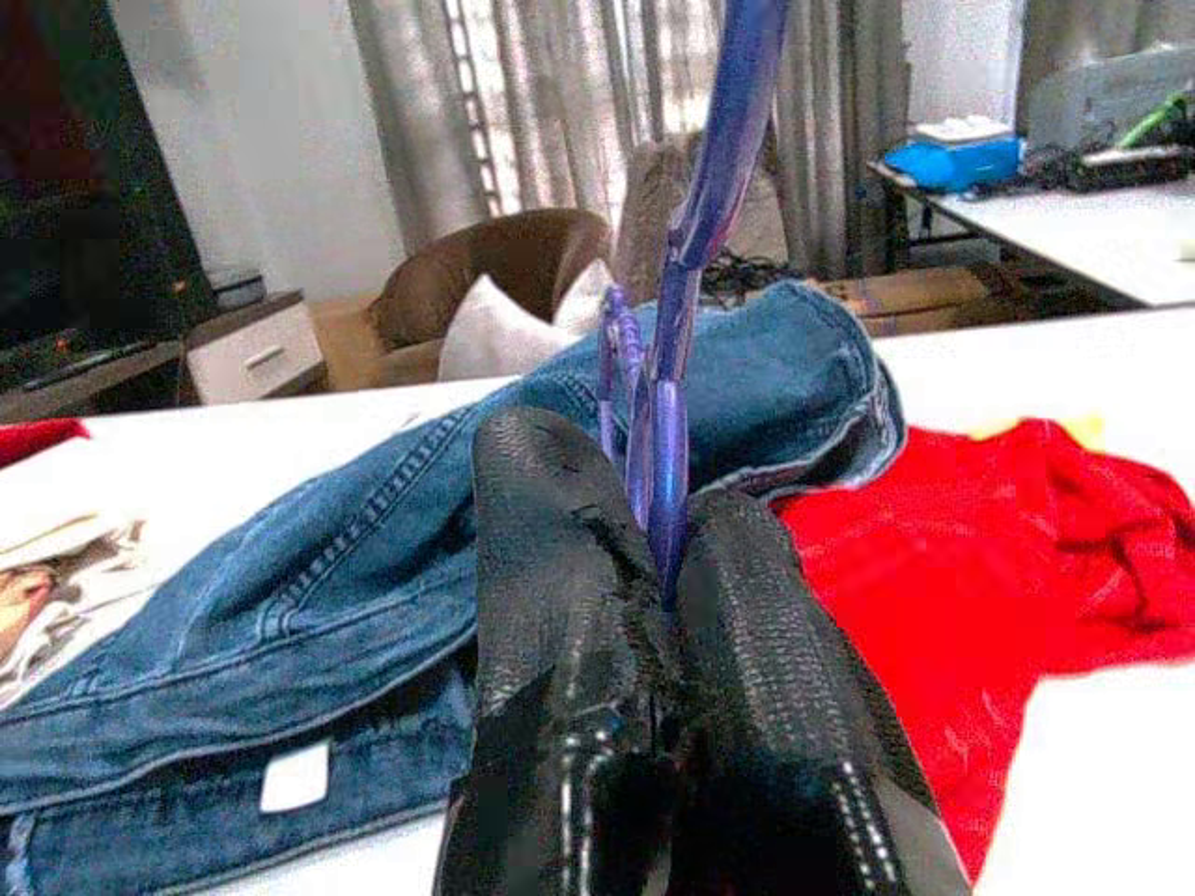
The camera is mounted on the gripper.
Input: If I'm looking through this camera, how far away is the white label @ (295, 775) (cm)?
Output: Roughly 26 cm from the viewpoint.
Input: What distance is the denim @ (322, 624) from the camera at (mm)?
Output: It's about 287 mm away.
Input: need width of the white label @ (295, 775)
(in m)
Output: Approximately 0.02 m.
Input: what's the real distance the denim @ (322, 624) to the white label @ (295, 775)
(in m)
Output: Approximately 0.05 m.
